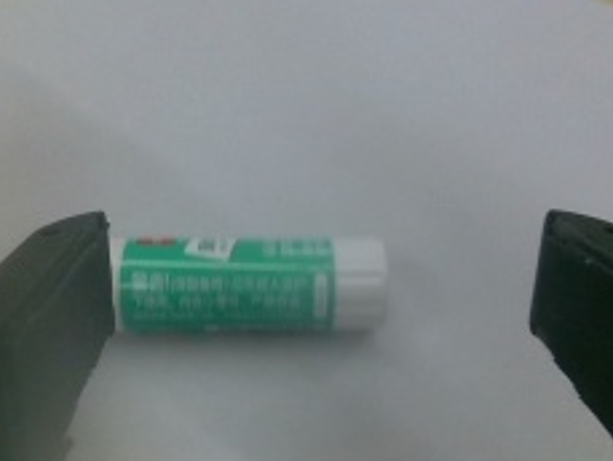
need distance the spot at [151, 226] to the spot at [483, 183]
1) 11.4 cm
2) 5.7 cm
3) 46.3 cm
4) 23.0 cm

1

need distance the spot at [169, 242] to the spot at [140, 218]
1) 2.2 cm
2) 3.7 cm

2

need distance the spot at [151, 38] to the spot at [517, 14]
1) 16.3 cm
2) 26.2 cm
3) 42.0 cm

1

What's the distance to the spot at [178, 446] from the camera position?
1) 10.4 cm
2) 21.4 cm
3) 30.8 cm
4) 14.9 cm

4

